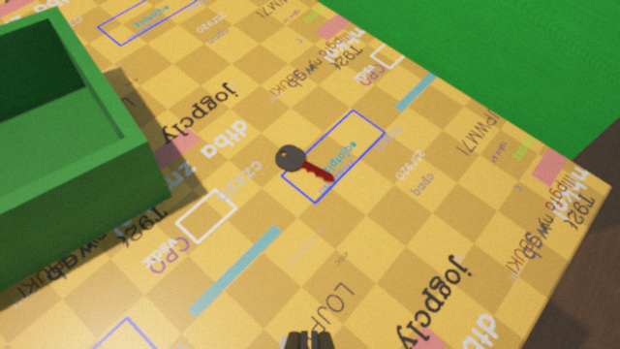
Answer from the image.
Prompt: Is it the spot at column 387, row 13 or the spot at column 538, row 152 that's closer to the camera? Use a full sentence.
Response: Of the spot at column 387, row 13 and the spot at column 538, row 152, the shallower in depth is the spot at column 538, row 152.

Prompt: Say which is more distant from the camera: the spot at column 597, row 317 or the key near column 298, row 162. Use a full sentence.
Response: Of the spot at column 597, row 317 and the key near column 298, row 162, the one sitting further away is the spot at column 597, row 317.

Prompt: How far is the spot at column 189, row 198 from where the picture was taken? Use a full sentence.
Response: From where the picture was taken, the spot at column 189, row 198 is about 0.263 m away.

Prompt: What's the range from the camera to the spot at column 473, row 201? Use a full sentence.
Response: The picture puts the spot at column 473, row 201 at a depth of 0.276 m.

